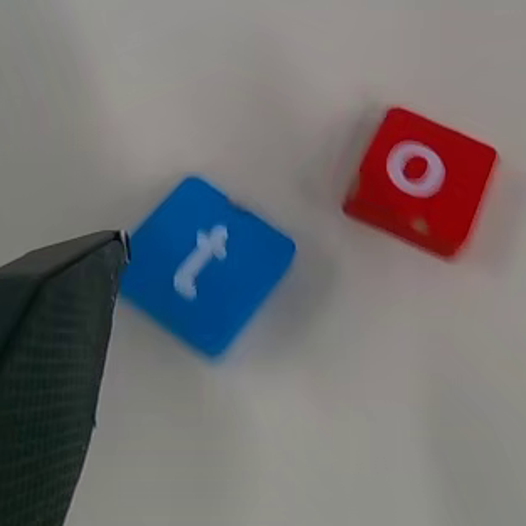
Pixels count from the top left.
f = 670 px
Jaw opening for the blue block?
The blue block: about 35 millimeters.

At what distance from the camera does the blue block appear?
Roughly 157 millimeters.

